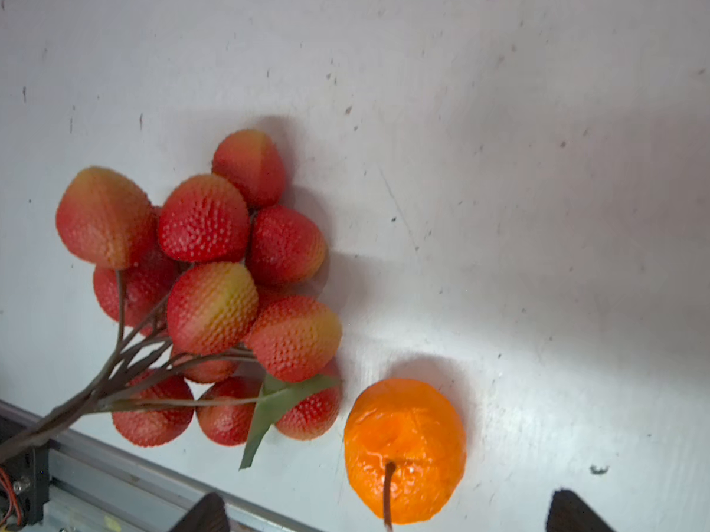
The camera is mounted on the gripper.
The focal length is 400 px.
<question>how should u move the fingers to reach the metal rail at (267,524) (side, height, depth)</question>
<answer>left by 6.8 cm; down by 14.4 cm; forward by 9.6 cm</answer>
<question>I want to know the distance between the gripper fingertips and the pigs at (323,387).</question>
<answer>I don't see the pigs anywhere in the frame.</answer>
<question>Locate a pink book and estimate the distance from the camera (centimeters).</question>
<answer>I don't see any pink book in this image.</answer>
